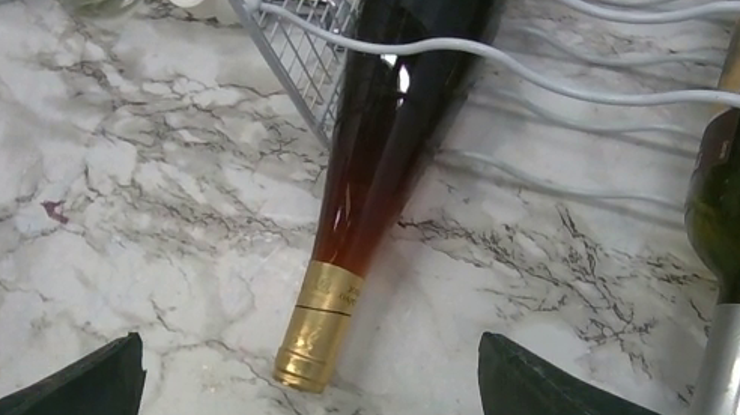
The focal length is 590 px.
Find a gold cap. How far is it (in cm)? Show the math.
Pixel: (328, 298)
Edges: (296, 389), (338, 266)
Size in the image = √((338 - 296)² + (389 - 266)²) = 130 px
Actual size ≈ 6.2 cm
Depth = focal length · actual size / size in the image = 590 · 6.2 / 130 = 28.1 cm
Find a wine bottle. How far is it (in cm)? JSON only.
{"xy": [397, 99], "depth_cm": 28.6}
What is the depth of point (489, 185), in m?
0.331
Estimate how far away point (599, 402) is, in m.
0.097
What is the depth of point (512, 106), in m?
0.338
